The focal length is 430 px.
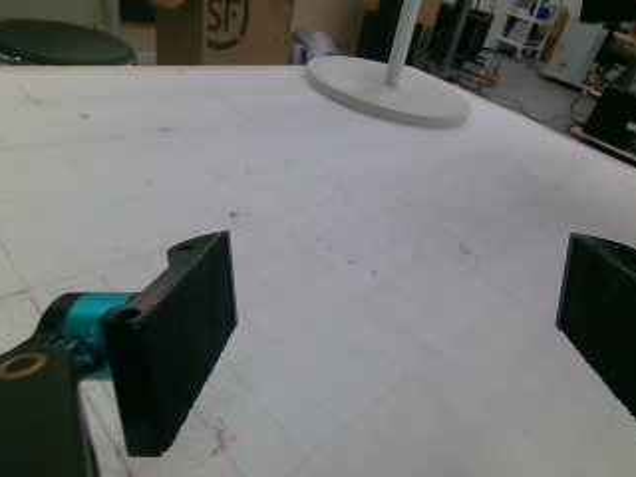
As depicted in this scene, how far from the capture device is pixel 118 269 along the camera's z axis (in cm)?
20.7

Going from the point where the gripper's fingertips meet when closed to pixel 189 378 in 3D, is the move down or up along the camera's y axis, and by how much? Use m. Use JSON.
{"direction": "down", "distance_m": 0.018}

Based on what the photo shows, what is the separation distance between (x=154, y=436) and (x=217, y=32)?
183.0 cm

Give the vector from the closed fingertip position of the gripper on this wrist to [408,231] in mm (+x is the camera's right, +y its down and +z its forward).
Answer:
(40, -12, 168)

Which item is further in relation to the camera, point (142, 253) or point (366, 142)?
point (366, 142)

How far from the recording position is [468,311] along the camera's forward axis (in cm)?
22.6

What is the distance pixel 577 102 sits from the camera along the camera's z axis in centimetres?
330.9

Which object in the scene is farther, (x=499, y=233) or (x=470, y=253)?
(x=499, y=233)

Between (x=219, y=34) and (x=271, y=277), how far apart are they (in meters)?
1.71

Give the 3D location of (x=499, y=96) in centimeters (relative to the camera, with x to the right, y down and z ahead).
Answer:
(137.5, -107.5, 314.0)

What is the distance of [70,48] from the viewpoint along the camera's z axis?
1051 millimetres

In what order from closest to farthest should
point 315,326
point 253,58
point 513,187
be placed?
point 315,326 → point 513,187 → point 253,58

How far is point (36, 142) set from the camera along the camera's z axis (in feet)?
0.93

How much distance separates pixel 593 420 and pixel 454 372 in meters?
0.07

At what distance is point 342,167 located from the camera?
1.108 feet

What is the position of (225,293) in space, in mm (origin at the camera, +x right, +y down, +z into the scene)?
(-20, 12, 98)

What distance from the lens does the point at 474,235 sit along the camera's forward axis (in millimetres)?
291

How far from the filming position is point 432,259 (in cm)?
26.0

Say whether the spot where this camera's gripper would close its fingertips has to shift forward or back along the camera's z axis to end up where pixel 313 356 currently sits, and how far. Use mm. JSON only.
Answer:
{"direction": "forward", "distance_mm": 73}

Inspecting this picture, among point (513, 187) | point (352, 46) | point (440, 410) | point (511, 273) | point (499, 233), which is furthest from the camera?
point (352, 46)

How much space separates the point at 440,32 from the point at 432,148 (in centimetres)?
336.9

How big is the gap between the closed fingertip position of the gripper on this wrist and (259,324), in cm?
9.9

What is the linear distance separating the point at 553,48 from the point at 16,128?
15.343 feet

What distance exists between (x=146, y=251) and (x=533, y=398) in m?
0.20

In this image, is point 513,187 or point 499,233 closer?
point 499,233

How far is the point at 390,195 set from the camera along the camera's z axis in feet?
1.04

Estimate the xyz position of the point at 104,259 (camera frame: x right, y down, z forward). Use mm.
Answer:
(-99, 10, 210)
